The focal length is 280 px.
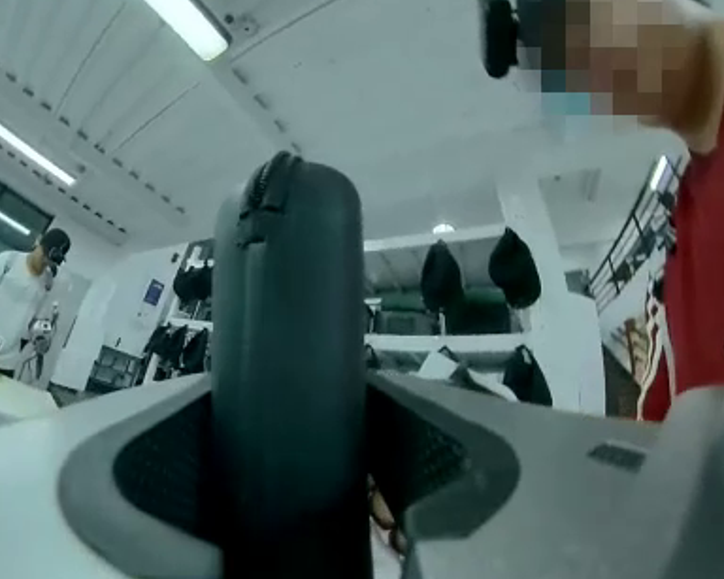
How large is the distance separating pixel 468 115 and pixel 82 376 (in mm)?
5325

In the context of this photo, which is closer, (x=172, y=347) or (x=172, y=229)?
(x=172, y=347)

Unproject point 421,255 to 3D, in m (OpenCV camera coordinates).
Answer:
(0.272, -0.150, 1.322)

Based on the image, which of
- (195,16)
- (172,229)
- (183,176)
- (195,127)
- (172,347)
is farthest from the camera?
(172,229)

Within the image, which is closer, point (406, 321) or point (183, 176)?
point (406, 321)

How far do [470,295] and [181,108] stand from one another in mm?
2294

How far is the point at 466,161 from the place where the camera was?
7.020 feet

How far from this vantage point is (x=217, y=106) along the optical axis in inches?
63.85

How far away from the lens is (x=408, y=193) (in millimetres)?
2532

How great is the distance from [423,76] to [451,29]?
0.335m

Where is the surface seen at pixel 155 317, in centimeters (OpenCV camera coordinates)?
(-355.6, 63.5, 420.3)

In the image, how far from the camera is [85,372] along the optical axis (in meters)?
2.844

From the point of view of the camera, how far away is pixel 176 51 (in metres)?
1.148

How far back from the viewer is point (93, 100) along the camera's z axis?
1.361m

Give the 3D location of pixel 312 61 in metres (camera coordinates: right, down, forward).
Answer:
(-0.233, -1.366, 1.368)

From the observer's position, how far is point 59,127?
58.18 inches

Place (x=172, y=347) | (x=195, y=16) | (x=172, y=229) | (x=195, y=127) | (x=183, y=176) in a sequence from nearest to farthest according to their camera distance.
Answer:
1. (x=195, y=16)
2. (x=172, y=347)
3. (x=195, y=127)
4. (x=183, y=176)
5. (x=172, y=229)

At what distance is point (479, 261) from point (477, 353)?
46.0 centimetres

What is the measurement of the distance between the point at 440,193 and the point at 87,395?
16.878 ft

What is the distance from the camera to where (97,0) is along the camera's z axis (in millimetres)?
677

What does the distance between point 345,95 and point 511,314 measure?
1579 mm

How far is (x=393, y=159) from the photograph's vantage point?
2.148 metres

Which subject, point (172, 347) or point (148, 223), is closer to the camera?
point (172, 347)
